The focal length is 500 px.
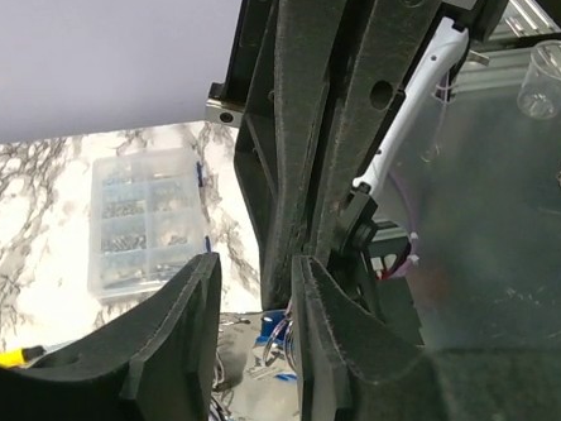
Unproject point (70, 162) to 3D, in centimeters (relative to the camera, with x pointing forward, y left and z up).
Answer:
(70.6, 30.2, 6.9)

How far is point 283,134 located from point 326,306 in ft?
0.25

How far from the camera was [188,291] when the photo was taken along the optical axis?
10.9cm

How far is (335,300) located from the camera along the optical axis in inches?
4.09

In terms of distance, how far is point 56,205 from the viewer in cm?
66.2

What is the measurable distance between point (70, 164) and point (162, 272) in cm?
24.7

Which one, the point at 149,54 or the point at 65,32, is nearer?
the point at 65,32

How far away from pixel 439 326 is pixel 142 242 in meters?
0.36

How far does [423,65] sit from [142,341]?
0.46m

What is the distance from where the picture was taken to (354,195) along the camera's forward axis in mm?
492

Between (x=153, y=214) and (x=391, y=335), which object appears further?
(x=153, y=214)

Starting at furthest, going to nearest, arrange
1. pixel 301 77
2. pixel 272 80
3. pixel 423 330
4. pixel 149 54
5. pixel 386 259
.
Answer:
pixel 149 54 → pixel 386 259 → pixel 423 330 → pixel 272 80 → pixel 301 77

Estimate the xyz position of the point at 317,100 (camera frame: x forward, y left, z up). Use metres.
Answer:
(0.161, -0.012, 0.036)

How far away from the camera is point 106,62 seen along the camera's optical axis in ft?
2.24

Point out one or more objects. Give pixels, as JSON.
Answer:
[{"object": "small clear plastic box", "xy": [140, 218]}]

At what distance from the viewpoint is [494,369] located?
0.03 m

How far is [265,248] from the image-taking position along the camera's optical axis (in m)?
0.18

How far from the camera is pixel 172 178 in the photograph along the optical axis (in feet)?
2.11
